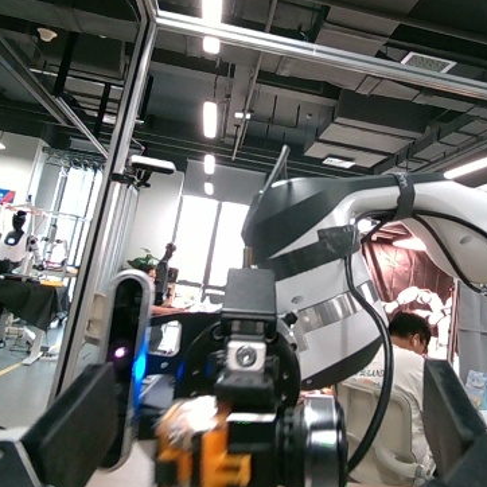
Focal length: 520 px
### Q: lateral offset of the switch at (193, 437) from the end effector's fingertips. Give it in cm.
left by 3.4 centimetres

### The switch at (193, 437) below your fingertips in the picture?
yes

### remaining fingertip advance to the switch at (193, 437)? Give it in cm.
3.8 centimetres

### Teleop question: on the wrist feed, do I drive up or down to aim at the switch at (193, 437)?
down

